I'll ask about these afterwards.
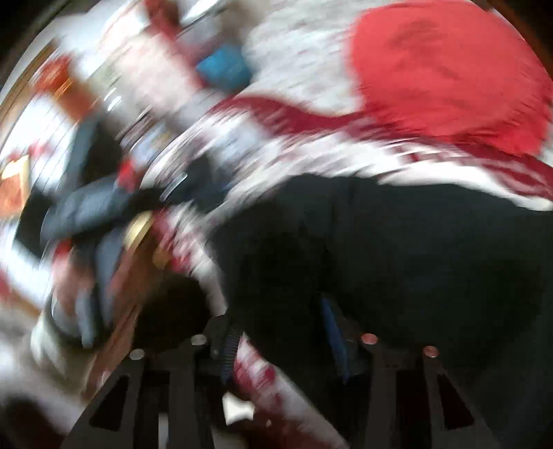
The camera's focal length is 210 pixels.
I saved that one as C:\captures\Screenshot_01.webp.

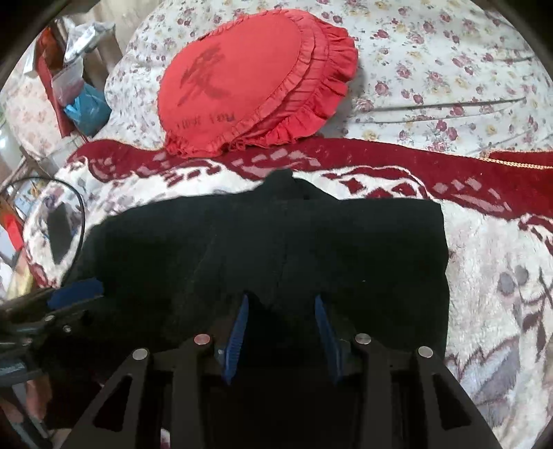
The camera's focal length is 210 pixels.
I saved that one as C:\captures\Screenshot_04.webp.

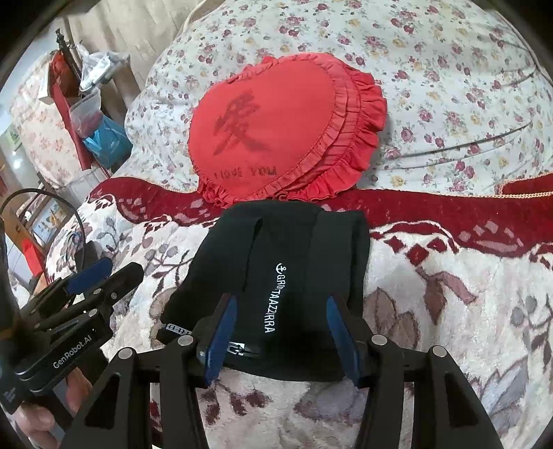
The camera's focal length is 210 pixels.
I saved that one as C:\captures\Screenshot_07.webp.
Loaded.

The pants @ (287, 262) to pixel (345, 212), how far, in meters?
0.081 meters
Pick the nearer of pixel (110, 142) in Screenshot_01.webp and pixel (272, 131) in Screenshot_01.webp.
pixel (110, 142) in Screenshot_01.webp
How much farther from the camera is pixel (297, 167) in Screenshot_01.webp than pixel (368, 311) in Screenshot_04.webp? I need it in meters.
0.183 meters
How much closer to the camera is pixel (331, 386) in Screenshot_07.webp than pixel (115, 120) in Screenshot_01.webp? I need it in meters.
0.926 meters
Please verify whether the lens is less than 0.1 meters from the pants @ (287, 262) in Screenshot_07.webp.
no
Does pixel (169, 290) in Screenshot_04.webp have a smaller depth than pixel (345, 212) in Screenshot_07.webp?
yes
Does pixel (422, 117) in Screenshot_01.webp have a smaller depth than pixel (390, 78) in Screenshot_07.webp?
yes
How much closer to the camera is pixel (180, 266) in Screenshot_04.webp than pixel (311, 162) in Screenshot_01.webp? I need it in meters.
0.139 meters
